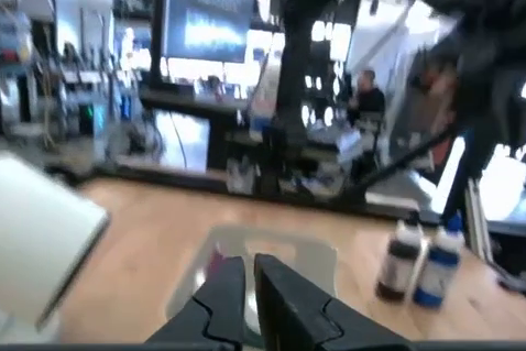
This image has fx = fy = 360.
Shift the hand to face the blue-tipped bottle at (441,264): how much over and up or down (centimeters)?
right 25.3 centimeters, down 15.2 centimeters
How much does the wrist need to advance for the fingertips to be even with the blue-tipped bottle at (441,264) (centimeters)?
approx. 26.4 centimeters
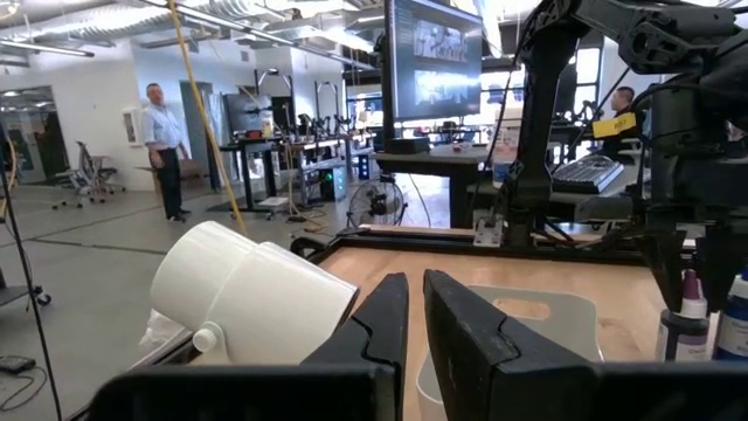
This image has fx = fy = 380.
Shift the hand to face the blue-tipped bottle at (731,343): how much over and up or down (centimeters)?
right 34.0 centimeters, down 19.1 centimeters
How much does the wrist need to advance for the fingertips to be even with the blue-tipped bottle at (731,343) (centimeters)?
approx. 21.1 centimeters
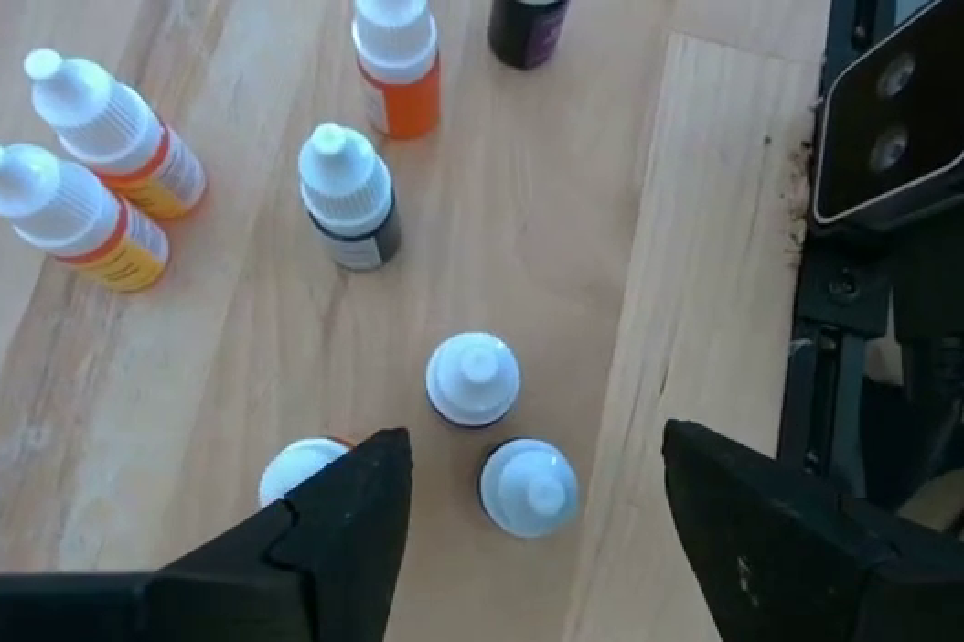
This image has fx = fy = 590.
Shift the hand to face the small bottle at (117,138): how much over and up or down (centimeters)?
left 8.1 centimeters, up 5.3 centimeters
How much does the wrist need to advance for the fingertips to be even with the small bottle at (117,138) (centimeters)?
approx. 2.5 centimeters
